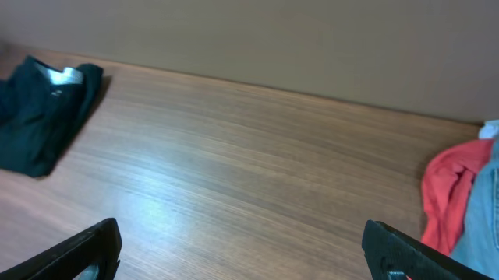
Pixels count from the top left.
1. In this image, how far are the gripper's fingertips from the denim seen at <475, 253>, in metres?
0.355 metres.
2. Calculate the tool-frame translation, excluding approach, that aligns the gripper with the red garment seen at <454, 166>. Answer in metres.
Right by 0.300 metres and down by 0.116 metres.
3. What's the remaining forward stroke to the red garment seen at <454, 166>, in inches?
9.6 inches.
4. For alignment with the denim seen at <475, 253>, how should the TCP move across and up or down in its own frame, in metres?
Right by 0.271 metres and down by 0.176 metres.
